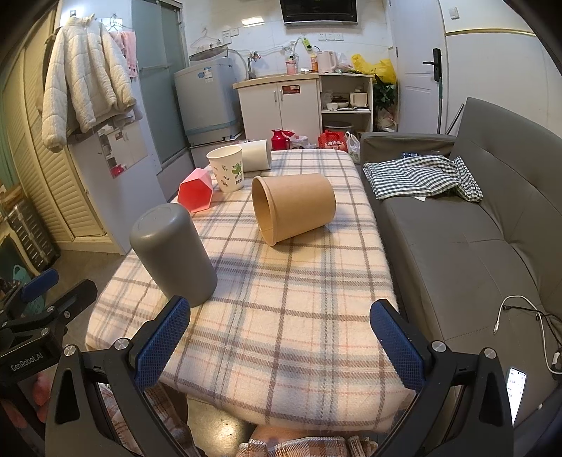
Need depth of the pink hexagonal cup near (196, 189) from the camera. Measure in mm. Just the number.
356
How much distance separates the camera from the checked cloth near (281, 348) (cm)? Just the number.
17.6
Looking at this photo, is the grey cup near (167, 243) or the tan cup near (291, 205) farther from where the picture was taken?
tan cup
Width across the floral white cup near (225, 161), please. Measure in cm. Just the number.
5.7
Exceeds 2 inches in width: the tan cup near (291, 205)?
yes
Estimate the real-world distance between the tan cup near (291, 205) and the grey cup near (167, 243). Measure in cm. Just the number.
13.8
